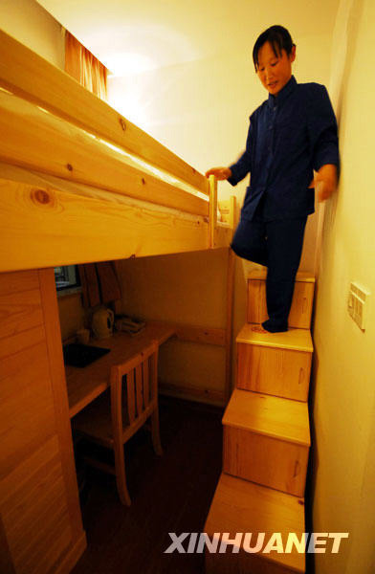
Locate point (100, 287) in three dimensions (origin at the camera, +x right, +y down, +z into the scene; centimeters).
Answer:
(-73, 0, 210)

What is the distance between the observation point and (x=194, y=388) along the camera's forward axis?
2.21 m

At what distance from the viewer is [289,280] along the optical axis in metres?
1.25

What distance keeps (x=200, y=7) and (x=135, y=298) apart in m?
2.02

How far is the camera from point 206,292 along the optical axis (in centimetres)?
211

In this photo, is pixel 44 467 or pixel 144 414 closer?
pixel 44 467

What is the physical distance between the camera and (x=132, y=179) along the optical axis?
678 millimetres

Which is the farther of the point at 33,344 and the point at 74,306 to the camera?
the point at 74,306

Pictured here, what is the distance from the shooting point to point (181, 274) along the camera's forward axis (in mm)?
2158

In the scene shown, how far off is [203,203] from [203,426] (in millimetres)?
1606

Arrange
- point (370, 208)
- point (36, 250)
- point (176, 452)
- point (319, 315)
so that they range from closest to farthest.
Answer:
point (36, 250) < point (370, 208) < point (319, 315) < point (176, 452)

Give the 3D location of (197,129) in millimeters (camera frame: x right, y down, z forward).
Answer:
(77, -1201, 1902)

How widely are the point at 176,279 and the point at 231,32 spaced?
1.70m

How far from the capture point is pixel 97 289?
81.1 inches

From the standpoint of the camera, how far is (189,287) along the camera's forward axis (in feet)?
7.06

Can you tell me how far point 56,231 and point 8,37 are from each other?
0.29m

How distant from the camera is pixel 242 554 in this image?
884mm

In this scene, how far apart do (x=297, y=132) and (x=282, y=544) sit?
1624 millimetres

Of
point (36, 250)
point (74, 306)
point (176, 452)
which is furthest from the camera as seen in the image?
point (74, 306)

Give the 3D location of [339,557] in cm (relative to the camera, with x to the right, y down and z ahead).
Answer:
(40, 71, 65)

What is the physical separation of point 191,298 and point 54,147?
1.76 m

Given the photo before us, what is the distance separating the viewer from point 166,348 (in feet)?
7.56

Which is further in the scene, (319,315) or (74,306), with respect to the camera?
(74,306)
